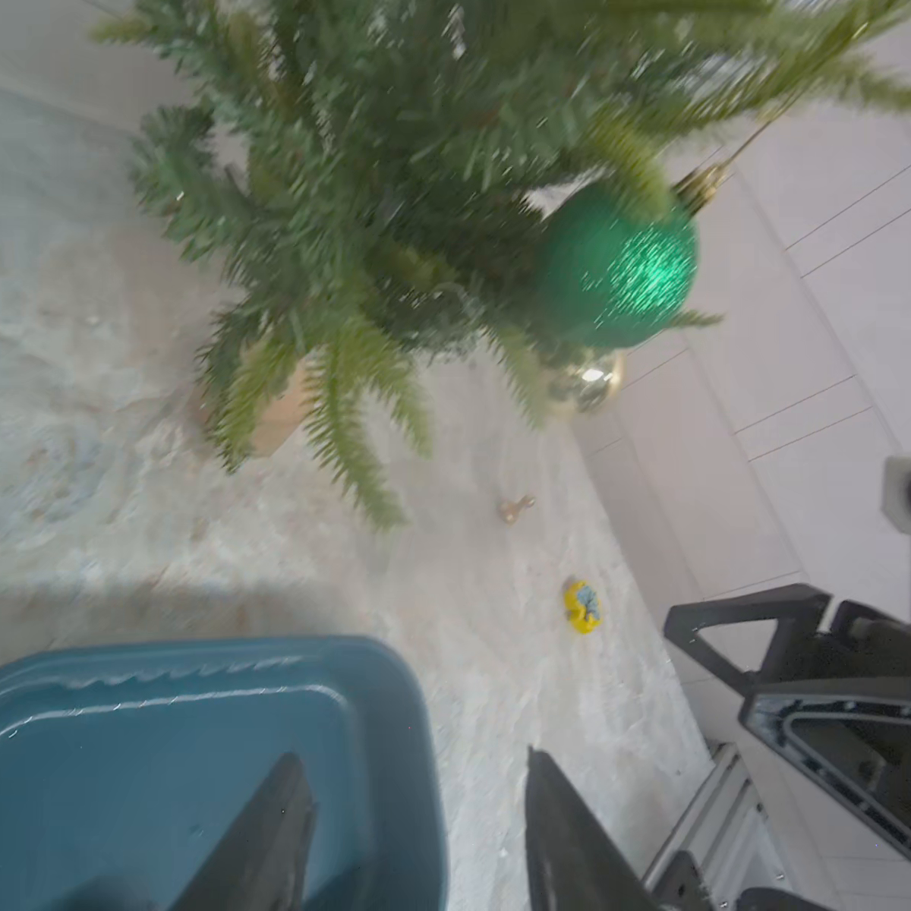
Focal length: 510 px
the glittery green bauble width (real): 2 inches
